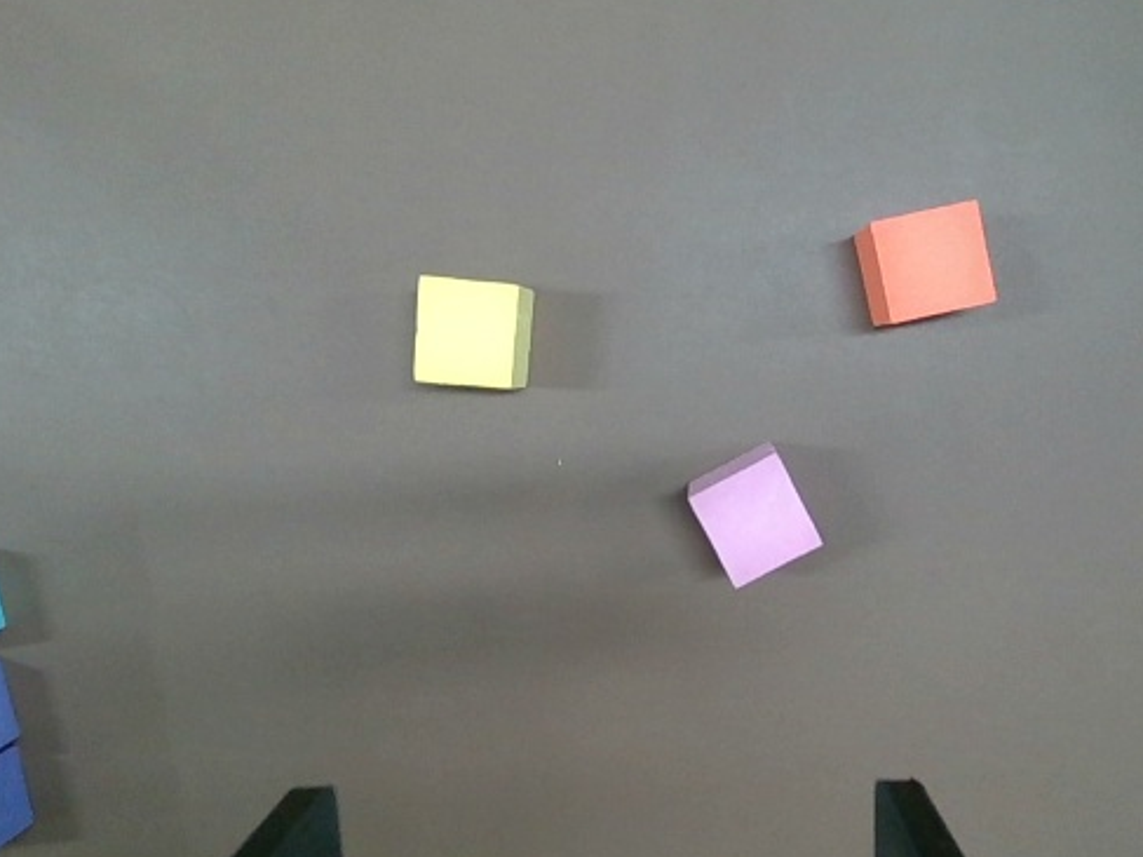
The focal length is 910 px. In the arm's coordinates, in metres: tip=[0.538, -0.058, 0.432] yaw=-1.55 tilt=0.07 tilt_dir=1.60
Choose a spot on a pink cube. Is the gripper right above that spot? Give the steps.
Pink cube: at (749, 513)
Going straight down, the gripper lands at: (690, 472)
Gap right in the image ≈ 0.037 m
Gap up in the image ≈ -0.016 m
Image right, in the arm's axes = (cos(yaw), sin(yaw)) = (cos(-1.55), sin(-1.55)) = (0.021, -1.000)
Image up, in the arm's axes = (-sin(yaw), cos(yaw)) = (1.000, 0.021)
Move = gap right * image right + gap up * image up = 0.037 * (0.021, -1.000) + (-0.016) * (1.000, 0.021) = (-0.015, -0.037) m
Target = tip + move = (0.538, -0.058) + (-0.015, -0.037) = (0.523, -0.095) m
Length of the move = sqrt((-0.015)^2 + (-0.037)^2) = 0.040 m
Lined up (within 0.02 m)? 0.040 >= 0.02, so no
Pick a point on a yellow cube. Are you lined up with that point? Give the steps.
Yellow cube: at (472, 325)
Going straight down, the gripper lands at: (690, 472)
Gap right in the image ≈ -0.123 m
Gap up in the image ≈ 0.097 m
Image right, in the arm's axes = (cos(yaw), sin(yaw)) = (cos(-1.55), sin(-1.55)) = (0.021, -1.000)
Image up, in the arm's axes = (-sin(yaw), cos(yaw)) = (1.000, 0.021)
Move = gap right * image right + gap up * image up = -0.123 * (0.021, -1.000) + 0.097 * (1.000, 0.021) = (0.094, 0.125) m
Target = tip + move = (0.538, -0.058) + (0.094, 0.125) = (0.632, 0.067) m
Length of the move = sqrt(0.094^2 + 0.125^2) = 0.156 m
Lined up (within 0.02 m)? 0.156 >= 0.02, so no
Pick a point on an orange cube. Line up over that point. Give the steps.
Orange cube: at (928, 266)
Going straight down, the gripper lands at: (690, 472)
Gap right in the image ≈ 0.139 m
Gap up in the image ≈ 0.125 m
Image right, in the arm's axes = (cos(yaw), sin(yaw)) = (cos(-1.55), sin(-1.55)) = (0.021, -1.000)
Image up, in the arm's axes = (-sin(yaw), cos(yaw)) = (1.000, 0.021)
Move = gap right * image right + gap up * image up = 0.139 * (0.021, -1.000) + 0.125 * (1.000, 0.021) = (0.128, -0.136) m
Target = tip + move = (0.538, -0.058) + (0.128, -0.136) = (0.666, -0.194) m
Length of the move = sqrt(0.128^2 + (-0.136)^2) = 0.187 m
Lined up before the move (within 0.02 m)? 0.187 >= 0.02, so no
